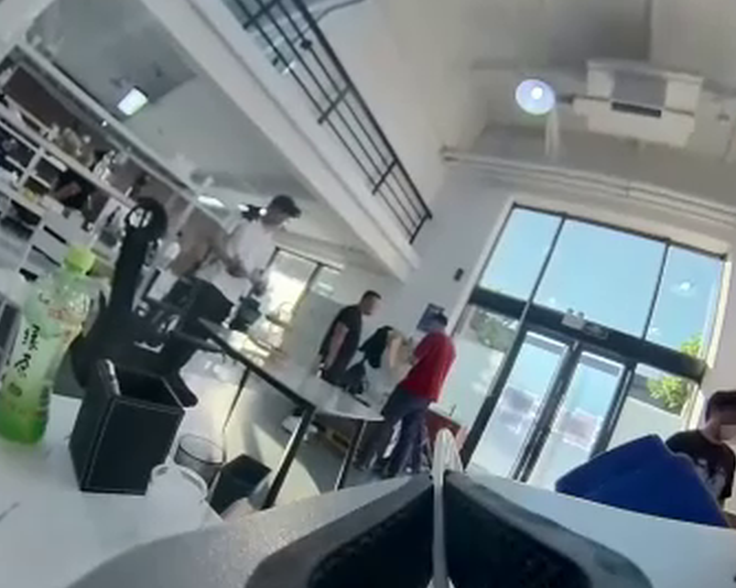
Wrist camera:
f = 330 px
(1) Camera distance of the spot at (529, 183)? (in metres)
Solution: approx. 5.068 m
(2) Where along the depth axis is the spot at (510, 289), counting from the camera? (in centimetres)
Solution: approx. 477.8 cm
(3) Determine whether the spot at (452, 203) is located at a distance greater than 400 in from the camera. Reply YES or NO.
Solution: NO
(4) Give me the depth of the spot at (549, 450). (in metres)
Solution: approx. 3.616 m
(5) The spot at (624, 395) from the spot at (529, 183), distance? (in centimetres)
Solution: approx. 367.9 cm
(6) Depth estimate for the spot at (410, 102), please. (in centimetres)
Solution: approx. 477.0 cm
